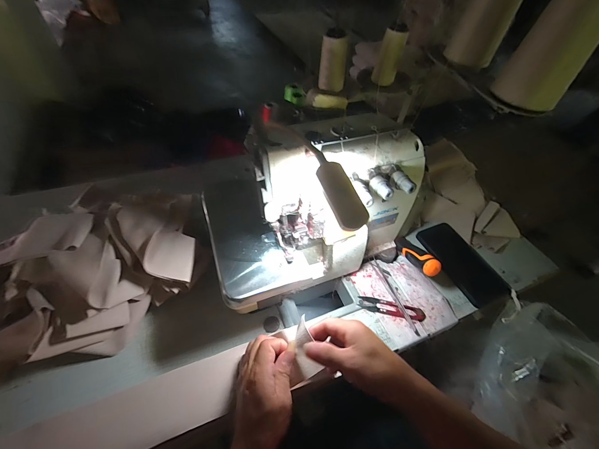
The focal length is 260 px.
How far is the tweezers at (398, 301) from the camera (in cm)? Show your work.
Opposite edges: (372, 259), (419, 336)
Actual span across the view ~ 15.3 cm
Span in the image = sqrt((419 - 372)**2 + (336 - 259)**2) = 90 px
Depth = focal length * actual span / span in the image = 260 * 15.3 / 90 = 44.2 cm
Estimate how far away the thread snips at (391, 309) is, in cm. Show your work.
Opposite edges: (358, 301), (425, 316)
Actual span across the view ~ 11.4 cm
Span in the image = sqrt((425 - 358)**2 + (316 - 301)**2) = 69 px
Depth = focal length * actual span / span in the image = 260 * 11.4 / 69 = 43.0 cm
